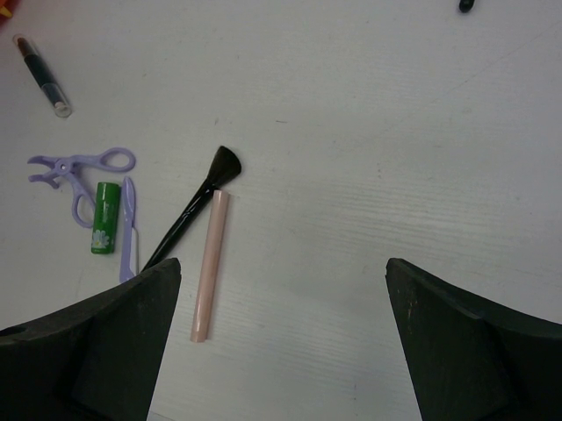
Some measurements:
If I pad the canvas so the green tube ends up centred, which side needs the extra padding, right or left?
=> left
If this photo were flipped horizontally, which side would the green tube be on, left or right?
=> right
